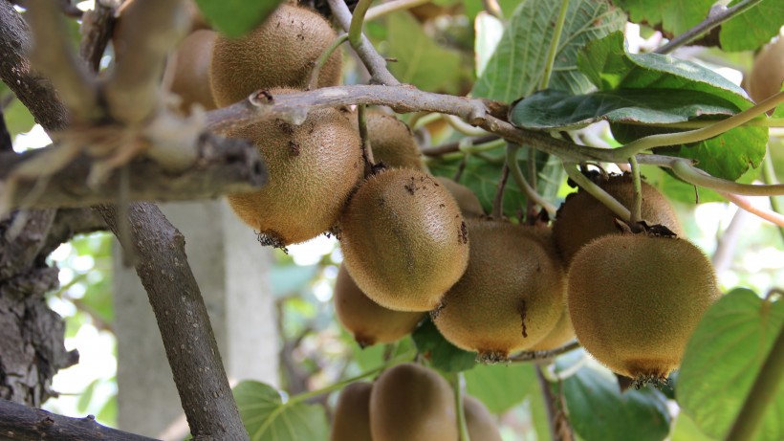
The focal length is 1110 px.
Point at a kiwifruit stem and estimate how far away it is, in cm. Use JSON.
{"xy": [523, 182], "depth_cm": 48.6}
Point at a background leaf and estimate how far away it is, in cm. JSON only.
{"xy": [441, 349], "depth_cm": 53.1}
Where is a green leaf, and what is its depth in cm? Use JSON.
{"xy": [615, 108], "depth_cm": 43.8}
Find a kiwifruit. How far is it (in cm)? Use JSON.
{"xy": [301, 175], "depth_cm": 39.6}
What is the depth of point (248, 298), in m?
0.655
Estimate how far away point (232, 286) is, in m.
0.640
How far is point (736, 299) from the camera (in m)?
0.366
